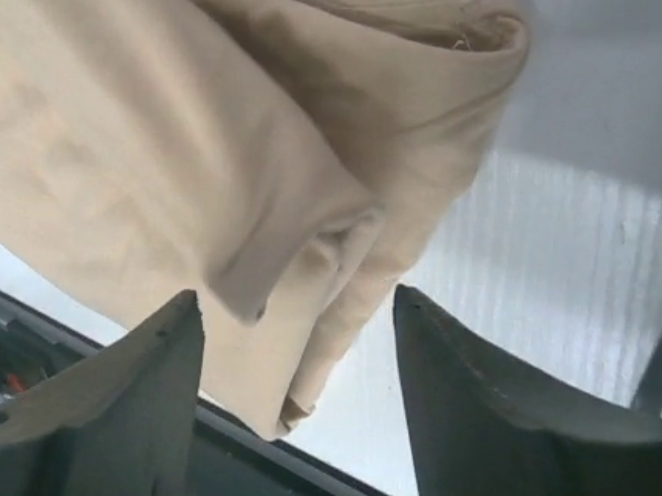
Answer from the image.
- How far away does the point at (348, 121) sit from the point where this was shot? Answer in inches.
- That's 7.7 inches.
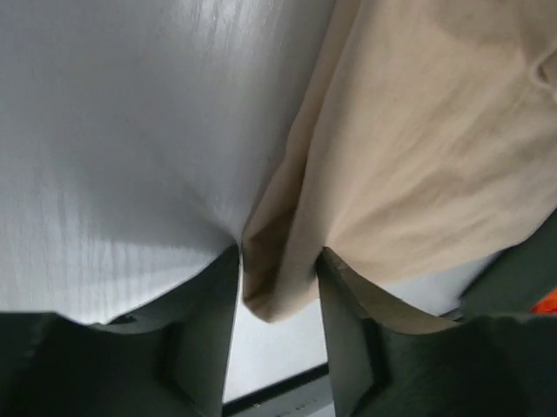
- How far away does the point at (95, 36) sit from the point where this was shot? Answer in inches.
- That's 2.9 inches.
